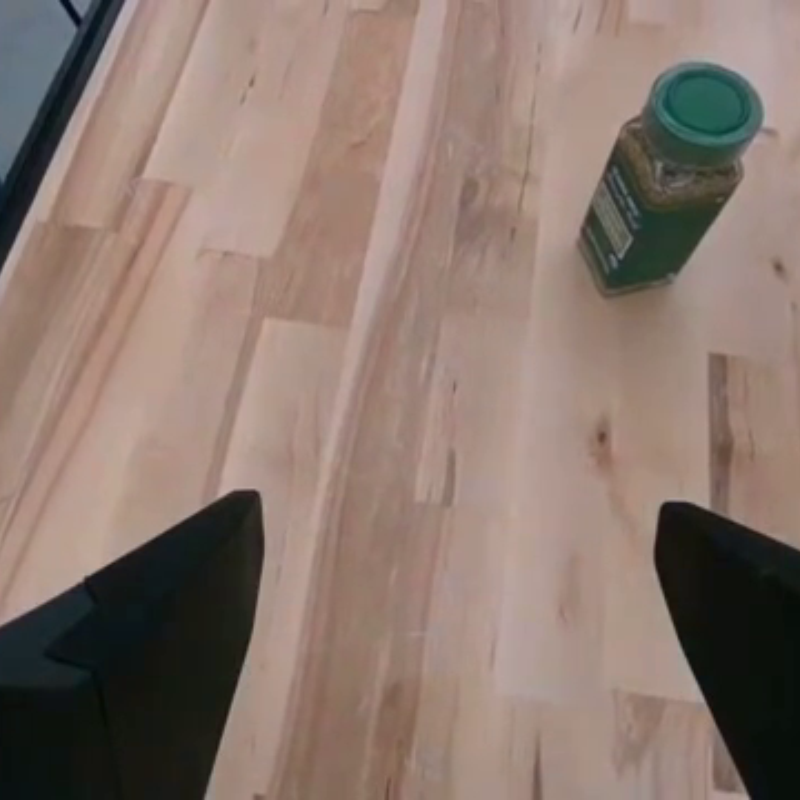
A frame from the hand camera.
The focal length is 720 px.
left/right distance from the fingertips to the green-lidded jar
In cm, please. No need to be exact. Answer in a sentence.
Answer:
Compared with the fingertips, the green-lidded jar sits off to the side by 10cm to the right.
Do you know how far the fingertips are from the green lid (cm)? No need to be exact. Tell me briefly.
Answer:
Distance from the fingertips to the green lid: 24cm.
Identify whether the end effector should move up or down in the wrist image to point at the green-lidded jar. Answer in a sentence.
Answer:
Seen from the hand camera, aiming at the green-lidded jar calls for a shift up.
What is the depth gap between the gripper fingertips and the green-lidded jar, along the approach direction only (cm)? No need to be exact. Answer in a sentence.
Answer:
The forward distance from the fingertips along the gripper's pointing direction to the green-lidded jar is 21cm.
